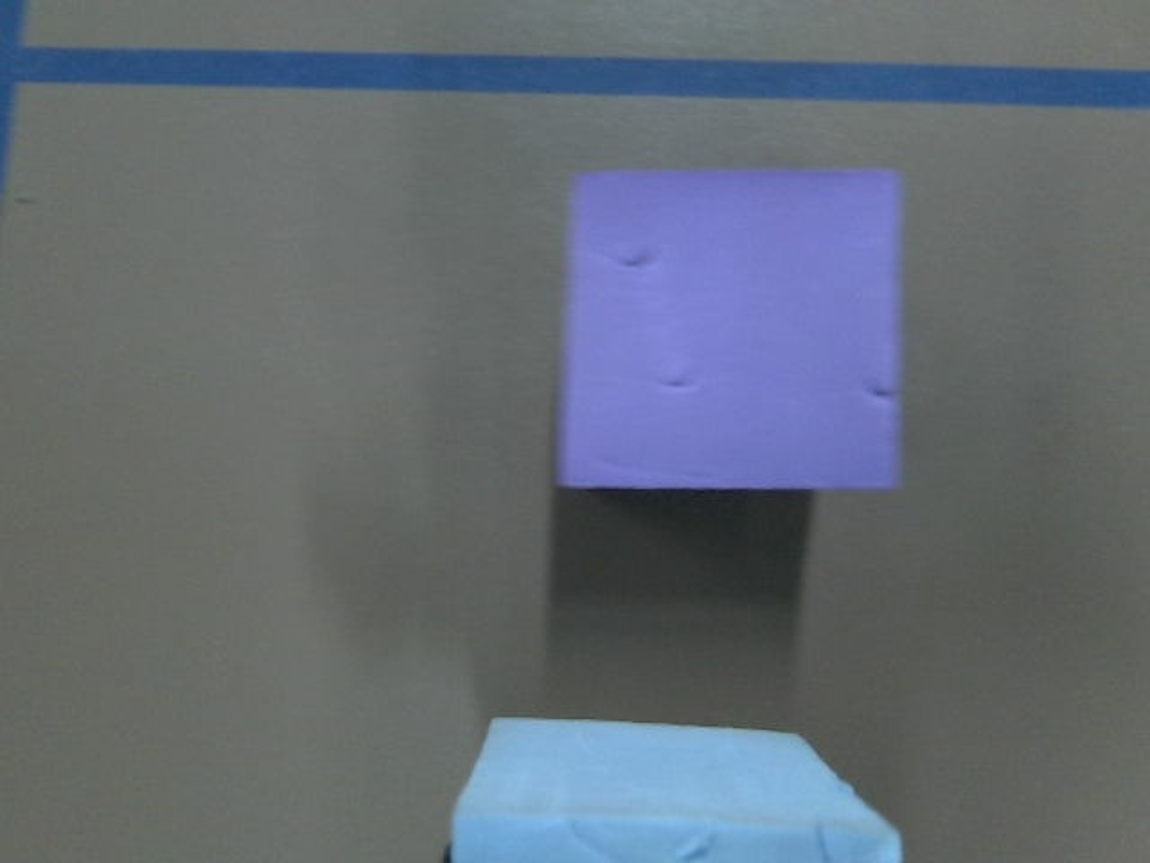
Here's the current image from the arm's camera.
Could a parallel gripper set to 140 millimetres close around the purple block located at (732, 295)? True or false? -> true
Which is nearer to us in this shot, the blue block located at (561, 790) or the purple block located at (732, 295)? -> the blue block
